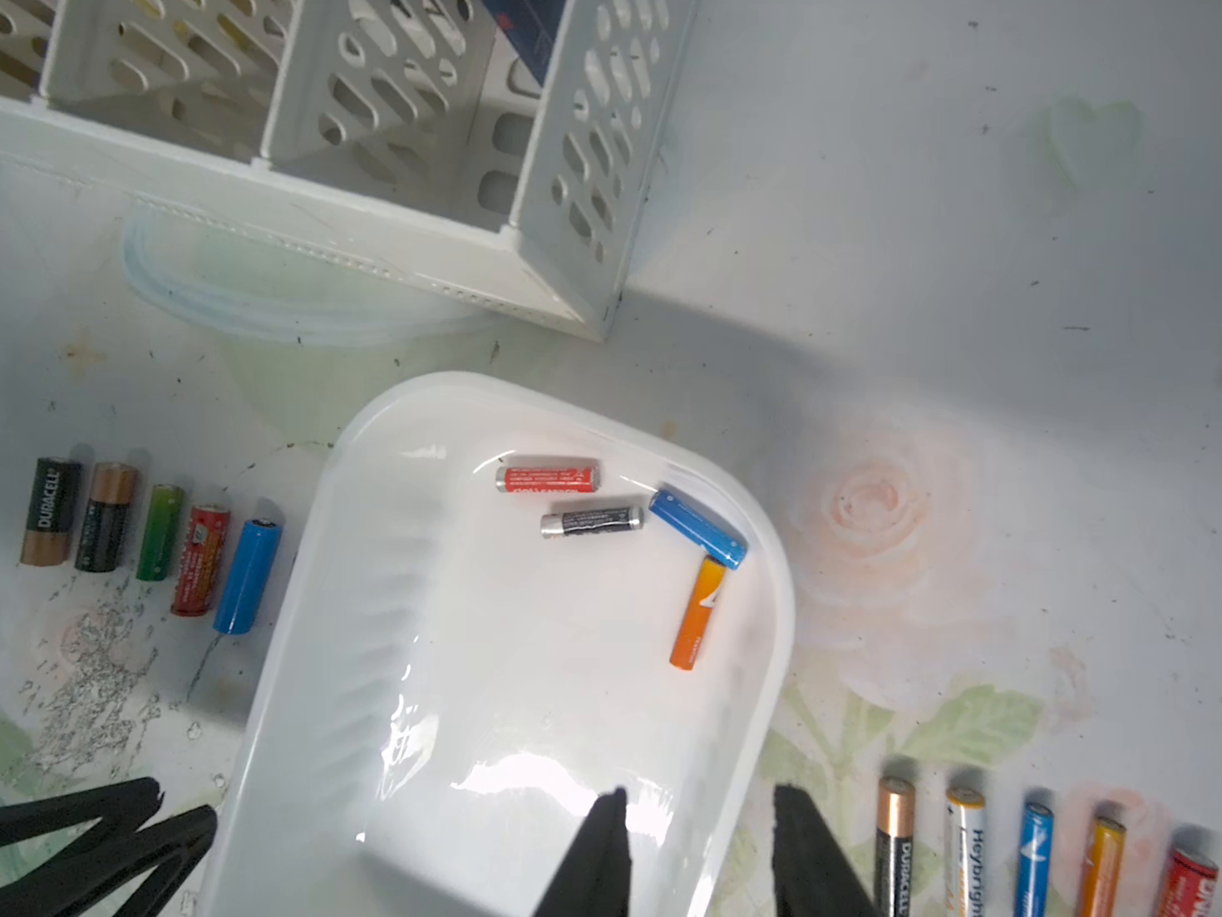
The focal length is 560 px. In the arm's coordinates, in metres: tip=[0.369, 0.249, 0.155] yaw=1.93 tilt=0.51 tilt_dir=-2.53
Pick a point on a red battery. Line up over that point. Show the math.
Red battery: at (210, 520)
Spot straight below the gripper: (731, 630)
Gap right in the picture ≈ -0.244 m
Gap up in the picture ≈ 0.040 m
Picture right, in the arm's axes = (cos(yaw), sin(yaw)) = (cos(1.93), sin(1.93)) = (-0.352, 0.936)
Picture up, in the arm's axes = (-sin(yaw), cos(yaw)) = (-0.936, -0.352)
Move = gap right × picture right + gap up × picture up = -0.244 × (-0.352, 0.936) + 0.040 × (-0.936, -0.352) = (0.048, -0.242) m
New position = tip + move = (0.369, 0.249) + (0.048, -0.242) = (0.417, 0.007) m
Length of the move = √(0.048² + (-0.242)²) = 0.247 m
Lined up before the move (within 0.02 m)? 0.247 ≥ 0.02, so no
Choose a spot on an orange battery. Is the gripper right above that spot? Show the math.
Orange battery: at (709, 582)
Spot straight below the gripper: (731, 630)
Gap right in the picture ≈ -0.009 m
Gap up in the picture ≈ 0.019 m
Picture right, in the arm's axes = (cos(yaw), sin(yaw)) = (cos(1.93), sin(1.93)) = (-0.352, 0.936)
Picture up, in the arm's axes = (-sin(yaw), cos(yaw)) = (-0.936, -0.352)
Move = gap right × picture right + gap up × picture up = -0.009 × (-0.352, 0.936) + 0.019 × (-0.936, -0.352) = (-0.015, -0.015) m
New position = tip + move = (0.369, 0.249) + (-0.015, -0.015) = (0.354, 0.234) m
Length of the move = √((-0.015)² + (-0.015)²) = 0.021 m
Lined up (within 0.02 m)? 0.021 ≥ 0.02, so no
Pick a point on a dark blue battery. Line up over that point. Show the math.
Dark blue battery: at (260, 533)
Spot straight below the gripper: (731, 630)
Gap right in the picture ≈ -0.216 m
Gap up in the picture ≈ 0.035 m
Picture right, in the arm's axes = (cos(yaw), sin(yaw)) = (cos(1.93), sin(1.93)) = (-0.352, 0.936)
Picture up, in the arm's axes = (-sin(yaw), cos(yaw)) = (-0.936, -0.352)
Move = gap right × picture right + gap up × picture up = -0.216 × (-0.352, 0.936) + 0.035 × (-0.936, -0.352) = (0.043, -0.214) m
New position = tip + move = (0.369, 0.249) + (0.043, -0.214) = (0.412, 0.035) m
Length of the move = √(0.043² + (-0.214)²) = 0.218 m
Lined up before the move (within 0.02 m)? 0.218 ≥ 0.02, so no
